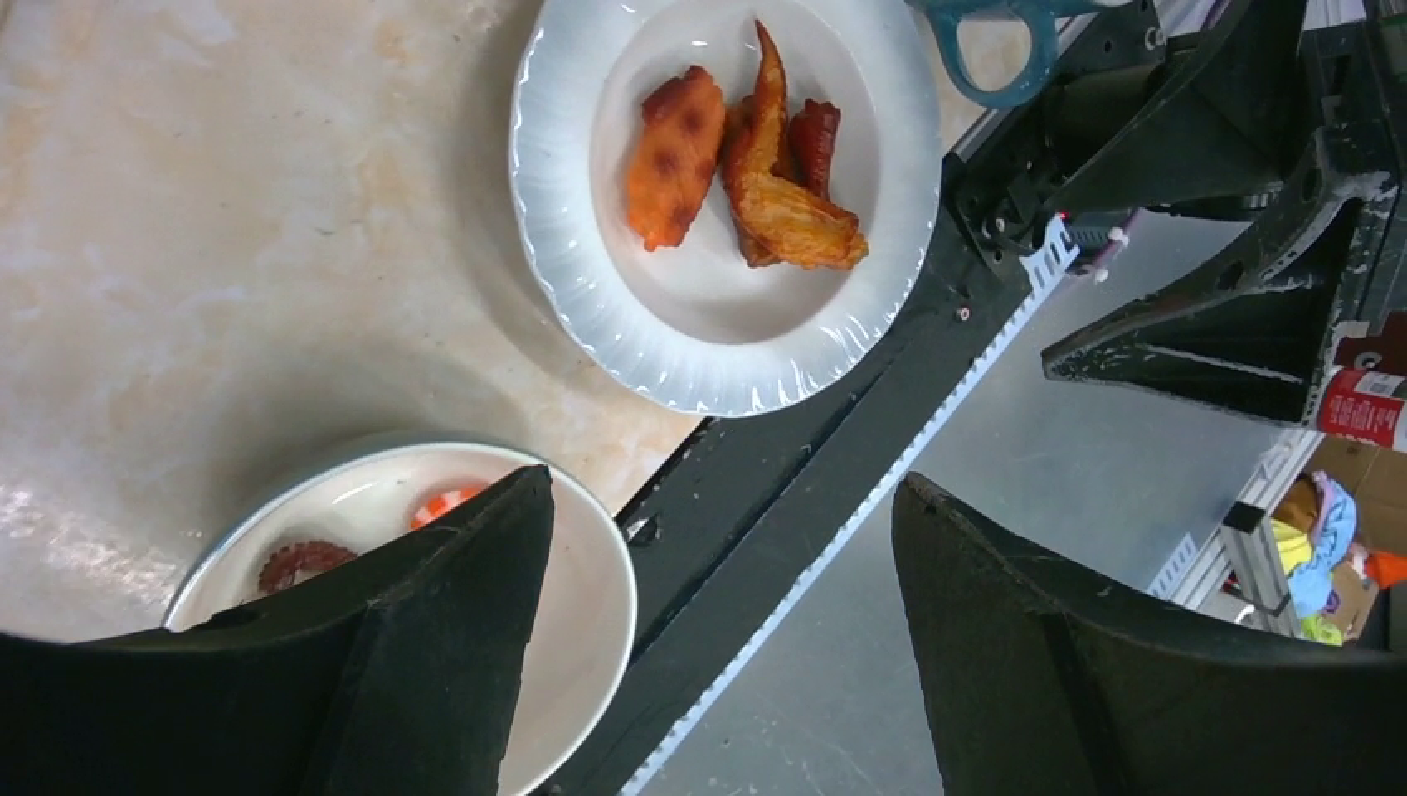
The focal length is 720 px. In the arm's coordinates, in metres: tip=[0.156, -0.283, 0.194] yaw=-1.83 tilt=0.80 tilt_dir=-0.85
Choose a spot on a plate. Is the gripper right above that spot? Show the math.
Plate: pixel (720, 335)
Spot straight below the gripper: (500, 355)
Offset right in the picture ≈ 0.093 m
Offset up in the picture ≈ 0.005 m
Picture right, in the arm's axes = (cos(yaw), sin(yaw)) = (cos(-1.83), sin(-1.83)) = (-0.256, -0.967)
Picture up, in the arm's axes = (-sin(yaw), cos(yaw)) = (0.967, -0.256)
Move = offset right · picture right + offset up · picture up = 0.093 · (-0.256, -0.967) + 0.005 · (0.967, -0.256) = (-0.019, -0.091) m
Target = tip + move = (0.156, -0.283) + (-0.019, -0.091) = (0.137, -0.374) m
Length of the move = √((-0.019)² + (-0.091)²) = 0.093 m
Lined up (within 0.02 m)? 0.093 ≥ 0.02, so no
